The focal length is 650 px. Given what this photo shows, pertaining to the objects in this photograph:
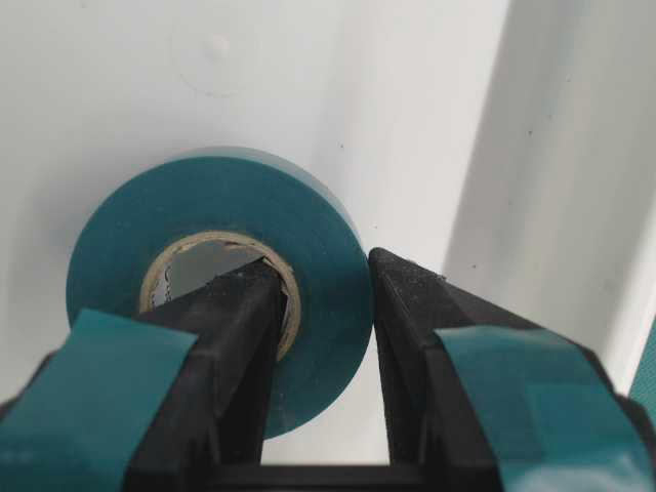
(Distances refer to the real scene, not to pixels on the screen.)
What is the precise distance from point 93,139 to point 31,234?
0.109ft

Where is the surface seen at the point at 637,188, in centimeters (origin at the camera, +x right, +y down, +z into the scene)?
(7.0, -1.2, 14.2)

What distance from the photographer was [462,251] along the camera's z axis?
0.591 feet

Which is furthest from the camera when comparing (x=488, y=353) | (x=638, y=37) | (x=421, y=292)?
(x=638, y=37)

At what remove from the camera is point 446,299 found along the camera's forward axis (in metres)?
0.118

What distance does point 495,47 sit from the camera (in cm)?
16.6

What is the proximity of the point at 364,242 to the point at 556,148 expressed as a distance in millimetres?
55

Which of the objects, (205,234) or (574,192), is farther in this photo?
(574,192)

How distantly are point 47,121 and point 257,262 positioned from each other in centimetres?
7.9

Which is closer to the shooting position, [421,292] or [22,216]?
[421,292]

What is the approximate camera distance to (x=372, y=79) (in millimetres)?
169

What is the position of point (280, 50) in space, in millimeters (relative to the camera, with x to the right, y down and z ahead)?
(-10, -49, 168)

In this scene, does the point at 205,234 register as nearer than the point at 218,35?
Yes

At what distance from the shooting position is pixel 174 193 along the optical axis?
0.129 meters

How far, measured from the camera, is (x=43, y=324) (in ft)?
0.622

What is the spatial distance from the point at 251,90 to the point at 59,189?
60mm

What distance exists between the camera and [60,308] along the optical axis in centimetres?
18.8

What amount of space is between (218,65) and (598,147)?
96mm

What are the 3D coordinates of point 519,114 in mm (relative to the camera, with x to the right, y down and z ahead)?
(53, -33, 170)

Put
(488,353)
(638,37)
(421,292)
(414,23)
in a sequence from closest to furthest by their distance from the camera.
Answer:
1. (488,353)
2. (421,292)
3. (638,37)
4. (414,23)

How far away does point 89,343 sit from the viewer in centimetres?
8.1

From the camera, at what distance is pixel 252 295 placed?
0.116 meters

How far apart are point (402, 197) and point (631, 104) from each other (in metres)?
0.060
